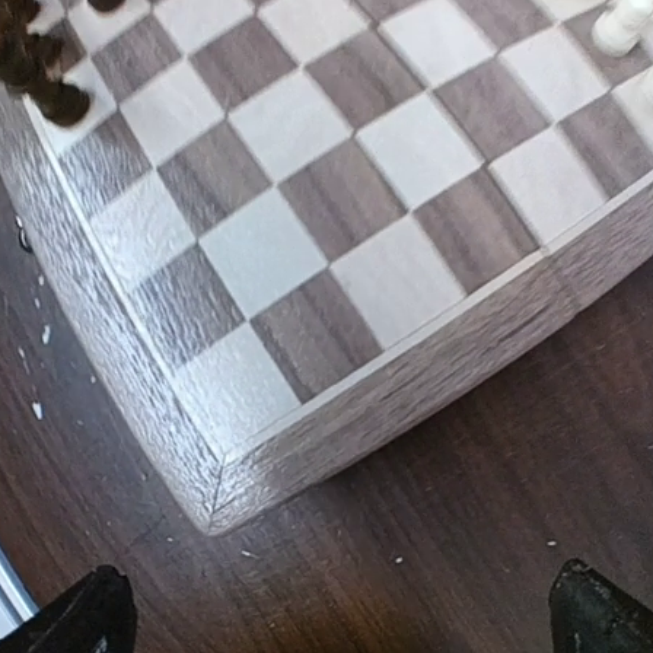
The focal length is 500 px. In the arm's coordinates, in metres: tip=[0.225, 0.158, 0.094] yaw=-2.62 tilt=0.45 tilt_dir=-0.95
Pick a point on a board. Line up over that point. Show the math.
Board: pixel (322, 203)
Where the gripper would land: (351, 493)
Gap right in the image ≈ -0.006 m
Gap up in the image ≈ 0.097 m
Image right, in the arm's axes = (cos(yaw), sin(yaw)) = (cos(-2.62), sin(-2.62)) = (-0.867, -0.498)
Image up, in the arm's axes = (-sin(yaw), cos(yaw)) = (0.498, -0.867)
Move = gap right * image right + gap up * image up = -0.006 * (-0.867, -0.498) + 0.097 * (0.498, -0.867) = (0.054, -0.081) m
Goal = tip + move = (0.225, 0.158) + (0.054, -0.081) = (0.279, 0.077) m
Length of the move = sqrt(0.054^2 + (-0.081)^2) = 0.097 m
Lined up to begin with (within 0.02 m)? 0.097 >= 0.02, so no
